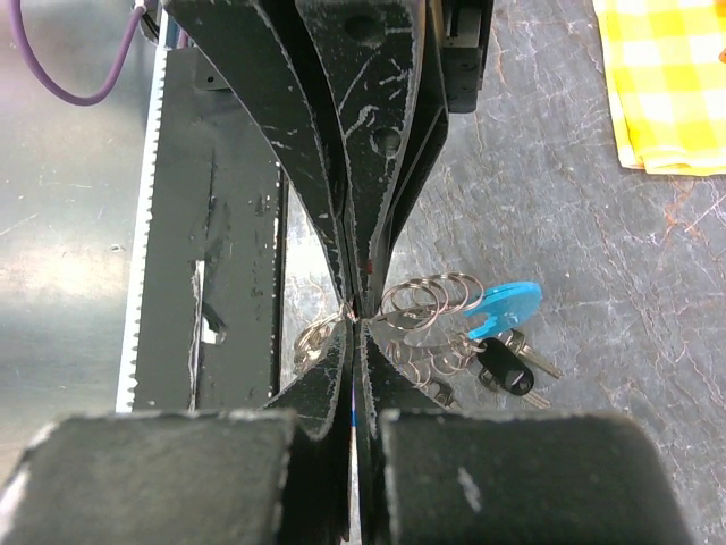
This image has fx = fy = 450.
How far is the black-tagged key seen at (513,375) beyond where the jaws currently end, along the gripper axis? Tell me briefly. Roughly 0.063 m ahead of the tips.
Left of the end effector or right of it, where's the black-tagged key seen at (513,375)? Tell me briefly. The black-tagged key seen at (513,375)? right.
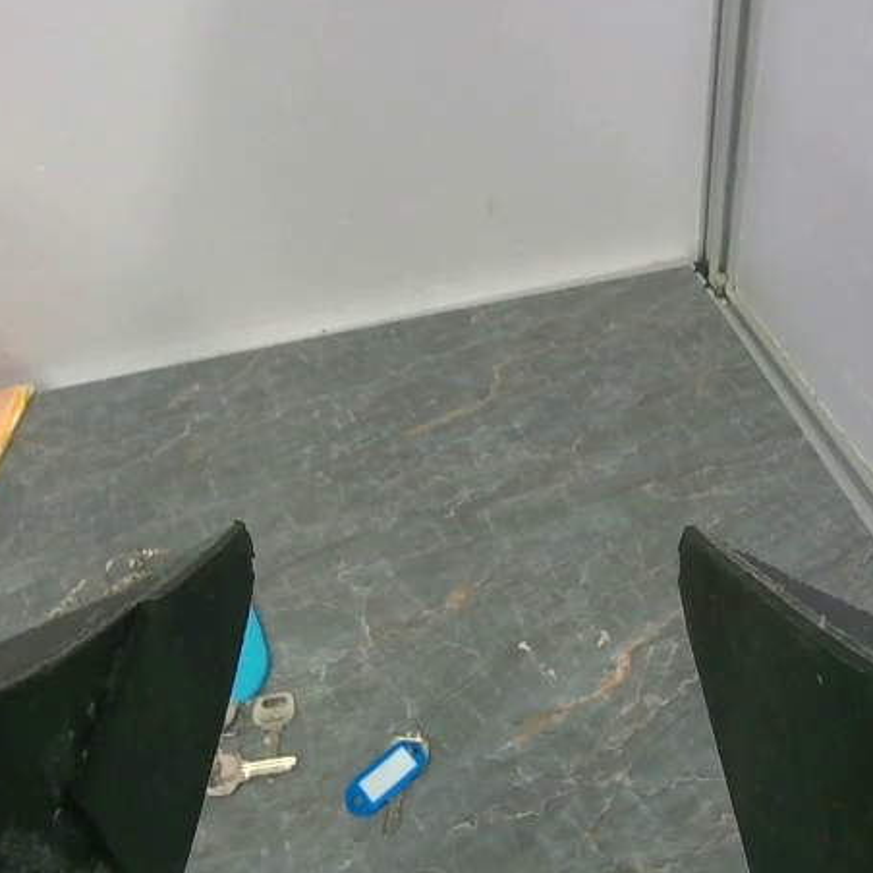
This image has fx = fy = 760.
How far is the blue-tagged key seen at (385,779) beyond where the jaws currently end, along the gripper axis? Tell me briefly. Roughly 0.044 m ahead of the tips.
Left of the end effector or right of it, where's the blue-tagged key seen at (385,779)? Tell me briefly. The blue-tagged key seen at (385,779)? left.
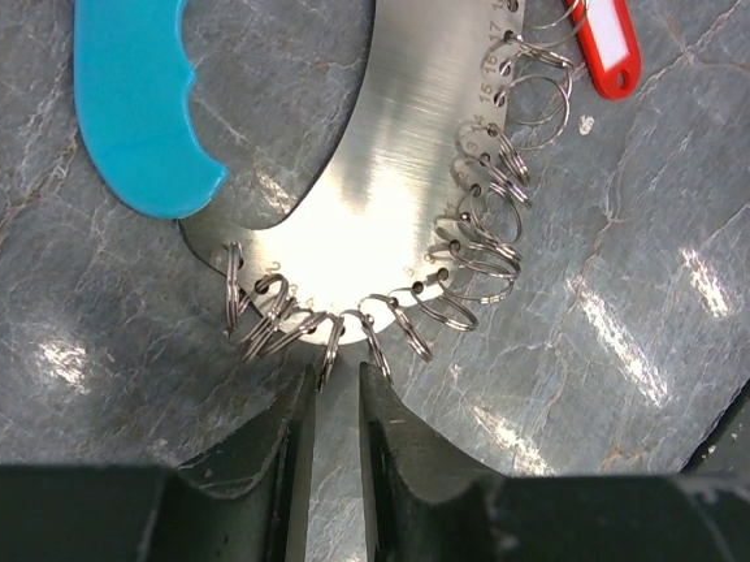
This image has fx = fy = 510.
How far is the red-tagged key seen at (607,35) beyond where the jaws currently end, along the gripper axis? Tell me briefly. Roughly 0.098 m ahead of the tips.
Left of the end effector or right of it, where's the red-tagged key seen at (607,35)? Tell me briefly. The red-tagged key seen at (607,35)? right.
